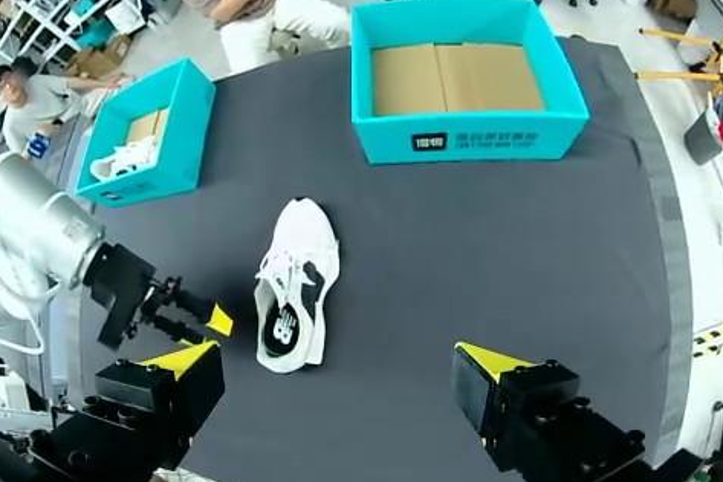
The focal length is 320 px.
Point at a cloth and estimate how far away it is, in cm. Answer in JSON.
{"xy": [300, 14], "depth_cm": 113.7}
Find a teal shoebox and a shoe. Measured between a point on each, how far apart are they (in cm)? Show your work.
Teal shoebox: pixel (483, 91), depth ≈ 54.8 cm
Shoe: pixel (300, 267), depth ≈ 48.7 cm
Offset across the image ≈ 48.0 cm
Depth offset = 54.8 - 48.7 = 6.1 cm
Distance = √(offset across the image² + depth offset²) = √(48.0² + 6.1²) = 48.4 cm
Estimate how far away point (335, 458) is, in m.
0.463
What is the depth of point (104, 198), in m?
0.694
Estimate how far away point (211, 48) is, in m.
2.052
